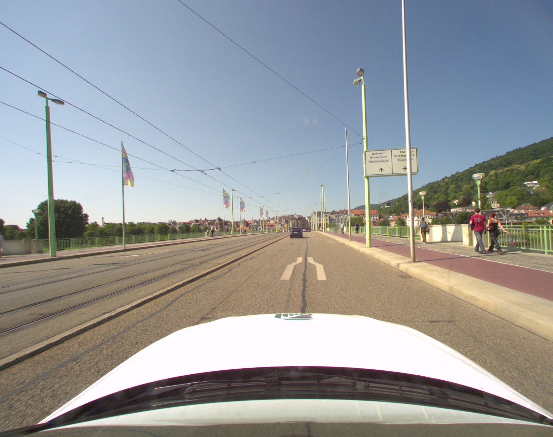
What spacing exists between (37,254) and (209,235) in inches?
1331

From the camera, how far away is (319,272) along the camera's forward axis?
24.9 feet

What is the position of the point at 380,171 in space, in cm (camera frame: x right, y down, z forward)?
(620, -275, 1348)

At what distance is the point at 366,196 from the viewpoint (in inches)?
550

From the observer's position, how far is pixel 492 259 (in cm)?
726

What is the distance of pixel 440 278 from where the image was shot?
5.43 meters

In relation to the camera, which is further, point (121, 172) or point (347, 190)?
point (121, 172)

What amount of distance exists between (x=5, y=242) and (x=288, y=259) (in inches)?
788

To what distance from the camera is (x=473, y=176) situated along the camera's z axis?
10.7 m

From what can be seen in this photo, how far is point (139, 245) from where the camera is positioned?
27.5 metres

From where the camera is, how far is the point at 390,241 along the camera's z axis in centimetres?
1622

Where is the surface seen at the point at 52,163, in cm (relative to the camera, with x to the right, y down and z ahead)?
(-1511, -362, 1682)

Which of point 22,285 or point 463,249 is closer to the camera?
point 22,285

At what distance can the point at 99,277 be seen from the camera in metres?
7.62

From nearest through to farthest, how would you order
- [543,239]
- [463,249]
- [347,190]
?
1. [543,239]
2. [463,249]
3. [347,190]

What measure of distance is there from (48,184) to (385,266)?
21.3 m

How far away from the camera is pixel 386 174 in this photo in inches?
514

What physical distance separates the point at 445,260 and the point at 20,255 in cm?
2708

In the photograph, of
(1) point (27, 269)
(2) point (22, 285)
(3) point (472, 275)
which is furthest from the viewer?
(1) point (27, 269)

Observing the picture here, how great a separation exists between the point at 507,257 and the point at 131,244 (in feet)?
109

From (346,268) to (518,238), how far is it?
7.22m

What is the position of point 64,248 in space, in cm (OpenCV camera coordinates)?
(-1887, 271, 2189)
